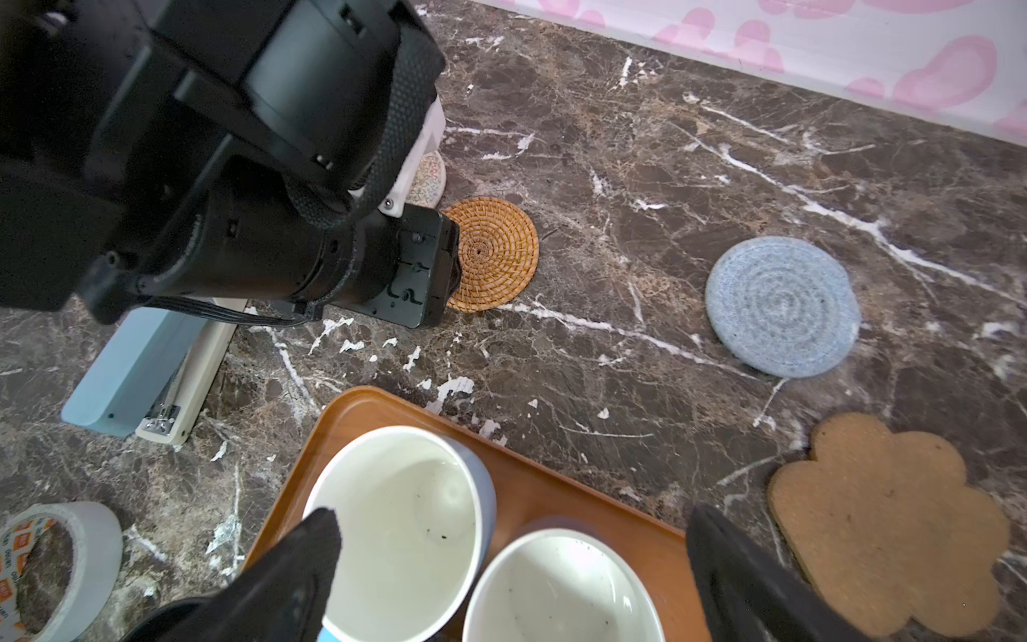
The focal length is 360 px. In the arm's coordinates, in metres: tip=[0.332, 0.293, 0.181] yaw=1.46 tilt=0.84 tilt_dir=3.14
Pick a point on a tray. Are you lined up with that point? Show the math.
Tray: pixel (536, 493)
Where the gripper would land if lowered vertically: (536, 491)
Offset right in the picture: about 0.000 m
Offset up in the picture: about -0.001 m
Picture right, in the arm's axes = (cos(yaw), sin(yaw)) = (cos(1.46), sin(1.46)) = (0.111, 0.994)
Picture up, in the arm's axes = (-sin(yaw), cos(yaw)) = (-0.994, 0.111)
Move = offset right * picture right + offset up * picture up = 0.000 * (0.111, 0.994) + (-0.001) * (-0.994, 0.111) = (0.001, 0.000) m
New position = tip + move = (0.332, 0.293) + (0.001, 0.000) = (0.333, 0.293) m
Length of the move = sqrt(0.001^2 + 0.000^2) = 0.001 m
Lined up (within 0.02 m)? 0.001 < 0.02, so yes
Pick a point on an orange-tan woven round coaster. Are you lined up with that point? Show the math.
Orange-tan woven round coaster: pixel (497, 228)
Where the gripper would land if lowered vertically: (536, 491)
Offset right in the picture: about -0.029 m
Offset up in the picture: about 0.202 m
Picture right, in the arm's axes = (cos(yaw), sin(yaw)) = (cos(1.46), sin(1.46)) = (0.111, 0.994)
Picture up, in the arm's axes = (-sin(yaw), cos(yaw)) = (-0.994, 0.111)
Move = offset right * picture right + offset up * picture up = -0.029 * (0.111, 0.994) + 0.202 * (-0.994, 0.111) = (-0.204, -0.006) m
New position = tip + move = (0.332, 0.293) + (-0.204, -0.006) = (0.128, 0.287) m
Length of the move = sqrt((-0.204)^2 + (-0.006)^2) = 0.204 m
Lined up (within 0.02 m)? 0.204 >= 0.02, so no
